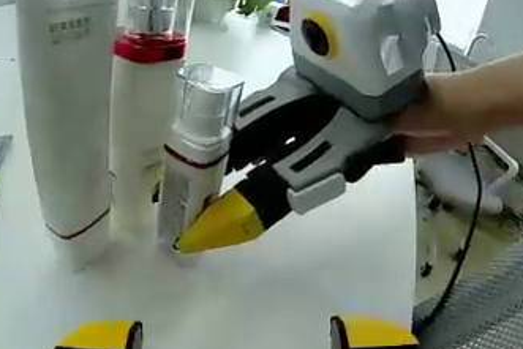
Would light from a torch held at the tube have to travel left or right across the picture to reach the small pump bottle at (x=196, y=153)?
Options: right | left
right
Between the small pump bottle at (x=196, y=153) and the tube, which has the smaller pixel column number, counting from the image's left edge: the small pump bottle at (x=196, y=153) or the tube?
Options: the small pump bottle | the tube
the tube
